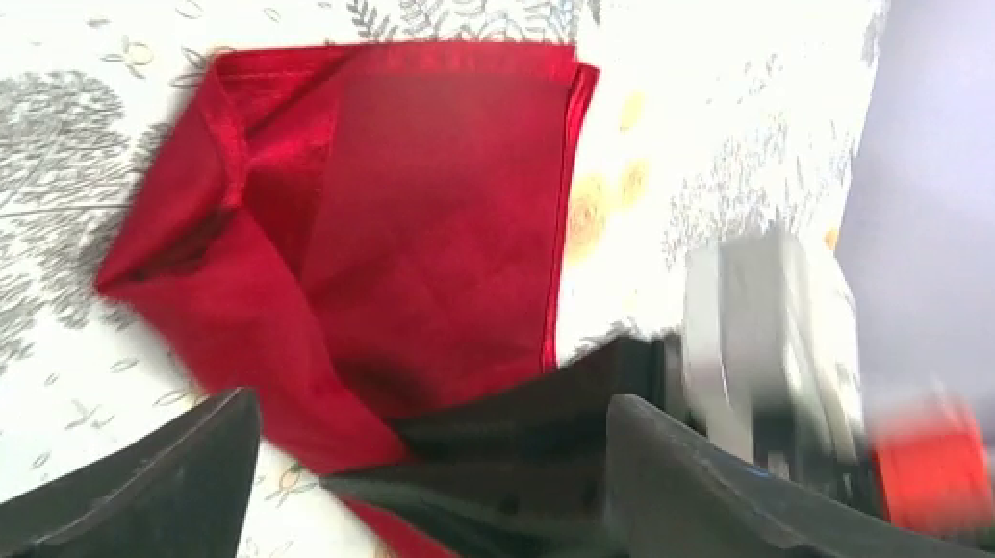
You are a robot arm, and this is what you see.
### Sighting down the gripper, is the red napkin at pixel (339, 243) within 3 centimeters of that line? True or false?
False.

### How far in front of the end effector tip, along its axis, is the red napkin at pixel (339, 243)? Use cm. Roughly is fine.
10 centimeters.

